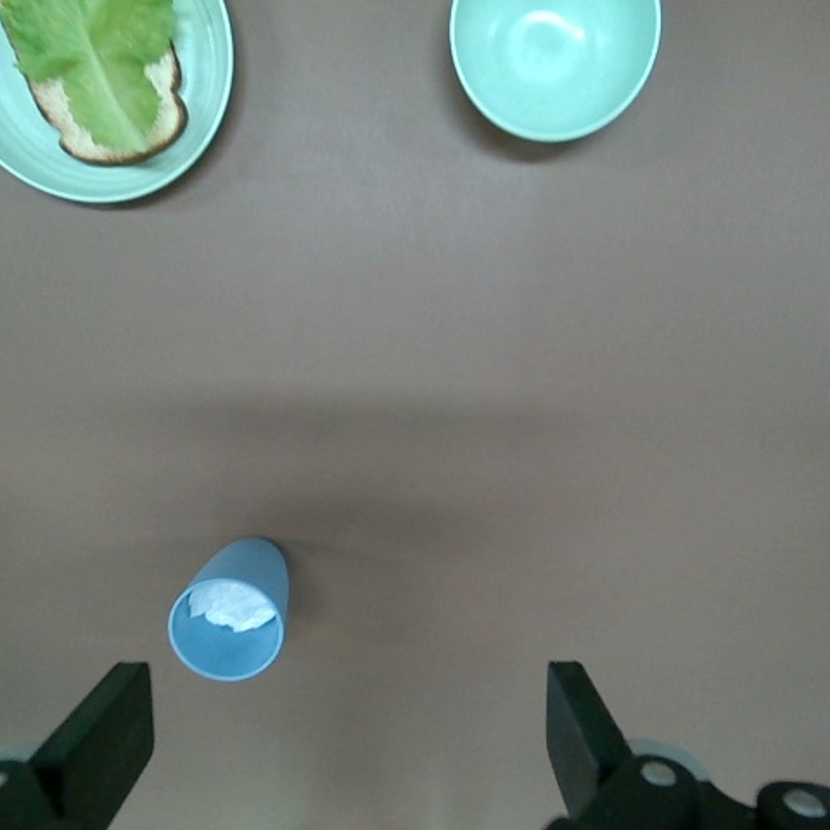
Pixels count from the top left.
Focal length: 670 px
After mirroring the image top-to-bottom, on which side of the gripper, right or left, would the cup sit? Left
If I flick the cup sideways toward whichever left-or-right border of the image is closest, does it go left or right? Left
